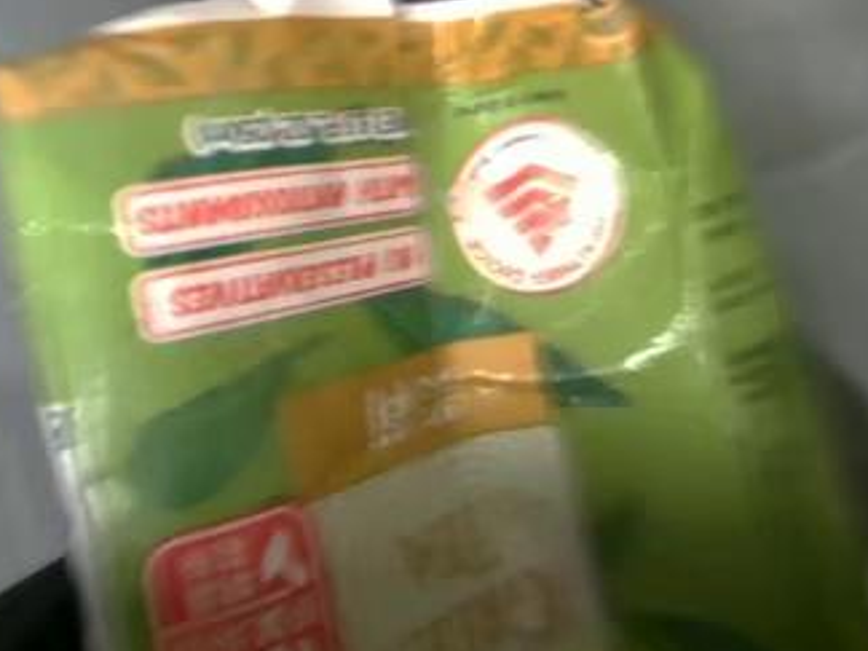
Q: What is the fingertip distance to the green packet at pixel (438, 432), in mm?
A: 37
